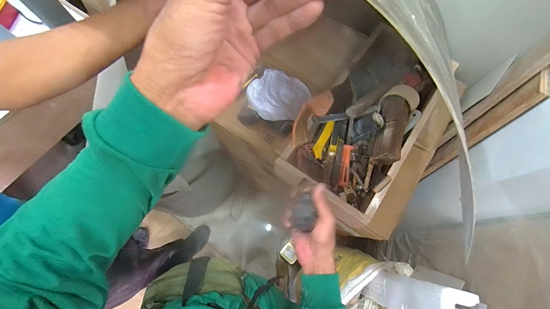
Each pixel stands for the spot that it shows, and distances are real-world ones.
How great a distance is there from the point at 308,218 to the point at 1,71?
52.5cm

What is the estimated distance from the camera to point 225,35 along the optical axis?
0.655 feet

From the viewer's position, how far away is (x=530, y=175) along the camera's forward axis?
1.301ft

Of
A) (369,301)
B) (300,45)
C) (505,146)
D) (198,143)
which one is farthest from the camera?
(198,143)

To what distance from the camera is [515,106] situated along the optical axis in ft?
1.633

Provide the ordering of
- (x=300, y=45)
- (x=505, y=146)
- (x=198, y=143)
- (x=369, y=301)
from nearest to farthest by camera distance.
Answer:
(x=505, y=146) < (x=369, y=301) < (x=300, y=45) < (x=198, y=143)

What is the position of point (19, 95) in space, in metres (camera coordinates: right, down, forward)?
(-0.385, -0.089, 0.354)

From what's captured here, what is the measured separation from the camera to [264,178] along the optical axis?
3.505 feet

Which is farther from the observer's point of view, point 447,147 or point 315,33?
point 315,33

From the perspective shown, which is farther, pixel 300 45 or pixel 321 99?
pixel 300 45

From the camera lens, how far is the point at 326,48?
81.3 centimetres

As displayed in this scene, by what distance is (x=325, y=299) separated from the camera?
38.9cm

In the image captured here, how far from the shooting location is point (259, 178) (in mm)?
1096

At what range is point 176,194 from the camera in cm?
139.3

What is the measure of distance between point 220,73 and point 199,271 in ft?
1.307

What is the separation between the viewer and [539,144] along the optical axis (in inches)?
16.09

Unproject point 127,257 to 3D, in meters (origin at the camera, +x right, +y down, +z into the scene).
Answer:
(-0.478, 0.335, 0.764)

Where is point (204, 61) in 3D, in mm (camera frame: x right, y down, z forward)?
(-48, -64, 162)

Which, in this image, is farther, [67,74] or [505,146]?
[505,146]

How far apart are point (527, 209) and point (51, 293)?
0.735 m

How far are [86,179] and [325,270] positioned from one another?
366 mm

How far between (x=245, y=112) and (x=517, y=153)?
609 millimetres

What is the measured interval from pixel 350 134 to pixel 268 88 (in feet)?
0.856
